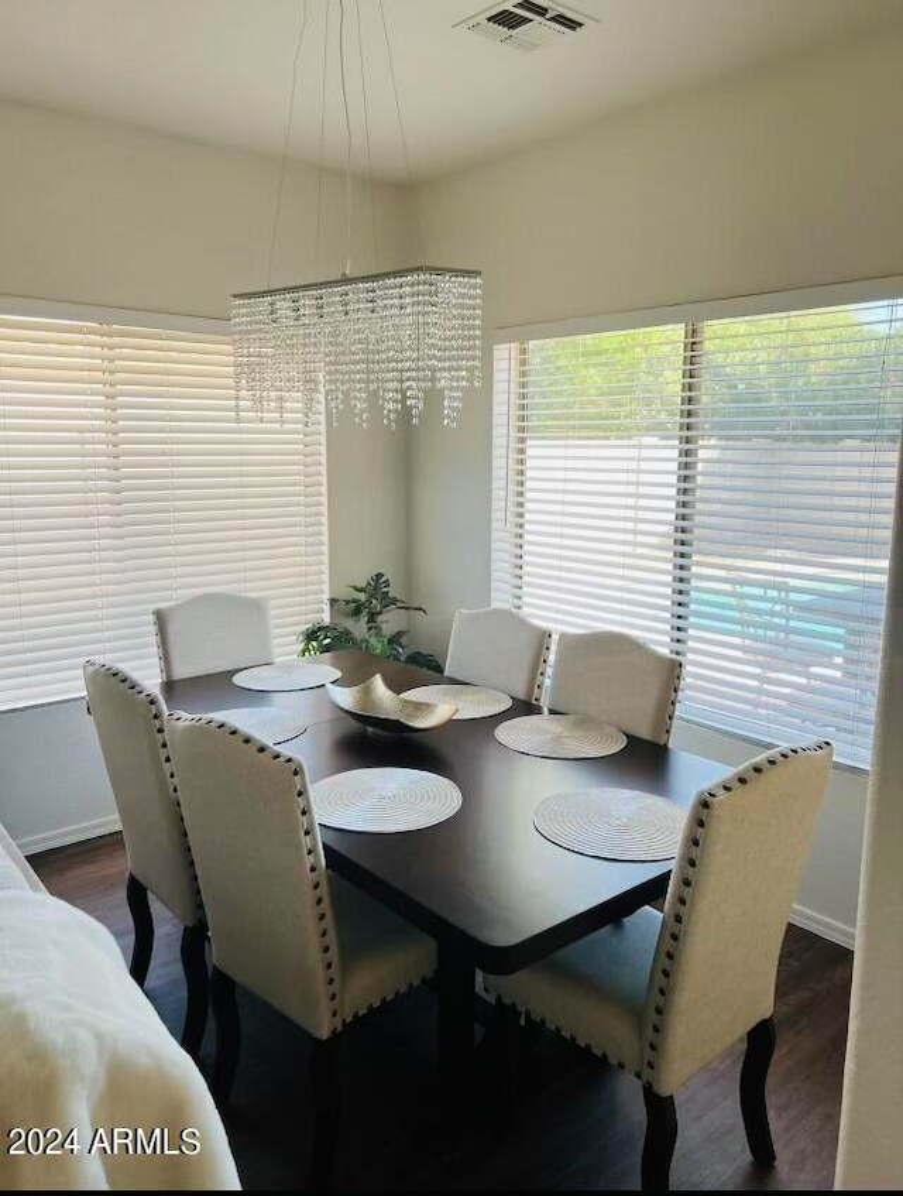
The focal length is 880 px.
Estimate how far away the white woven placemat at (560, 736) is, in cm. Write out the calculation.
Edge pixels: (494, 734), (627, 740)
Physical span ≈ 38.0 cm
Span in pixels = sqrt((627 - 494)^2 + (740 - 734)^2) = 133 px
Depth = focal length * physical span / span in pixels = 880 * 38.0 / 133 = 251.4 cm
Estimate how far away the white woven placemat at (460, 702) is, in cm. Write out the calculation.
Edge pixels: (401, 693), (512, 702)
Physical span ≈ 36.6 cm
Span in pixels = sqrt((512 - 401)^2 + (702 - 693)^2) = 111 px
Depth = focal length * physical span / span in pixels = 880 * 36.6 / 111 = 290.2 cm
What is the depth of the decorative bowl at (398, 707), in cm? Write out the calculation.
Edge pixels: (330, 684), (439, 727)
Physical span ≈ 35.2 cm
Span in pixels = sqrt((439 - 330)^2 + (727 - 684)^2) = 117 px
Depth = focal length * physical span / span in pixels = 880 * 35.2 / 117 = 264.8 cm
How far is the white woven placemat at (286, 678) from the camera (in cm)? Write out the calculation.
Edge pixels: (232, 682), (340, 671)
Physical span ≈ 38.4 cm
Span in pixels = sqrt((340 - 232)^2 + (682 - 671)^2) = 109 px
Depth = focal length * physical span / span in pixels = 880 * 38.4 / 109 = 310.0 cm
